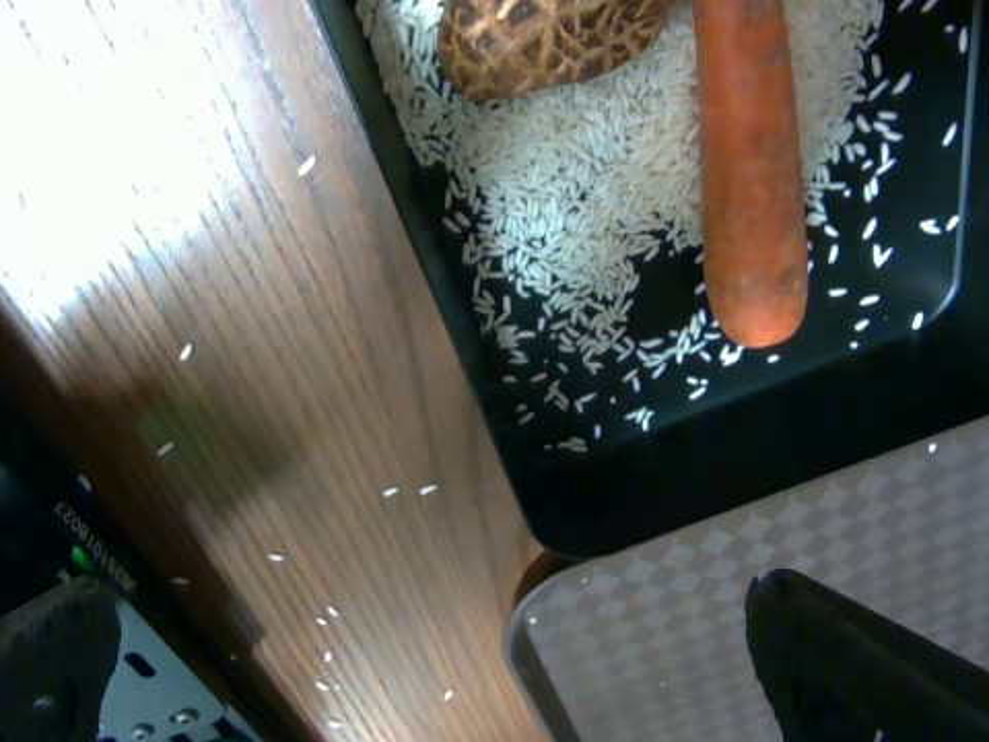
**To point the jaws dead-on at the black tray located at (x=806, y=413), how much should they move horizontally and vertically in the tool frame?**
13.7 centimetres to the right, then 4.9 centimetres down.

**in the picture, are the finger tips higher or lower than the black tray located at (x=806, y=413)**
Lower.

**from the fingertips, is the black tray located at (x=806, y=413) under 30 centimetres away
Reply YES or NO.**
YES.

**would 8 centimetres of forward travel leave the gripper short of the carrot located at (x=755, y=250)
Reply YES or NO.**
YES.

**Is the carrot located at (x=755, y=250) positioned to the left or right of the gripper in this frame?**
right

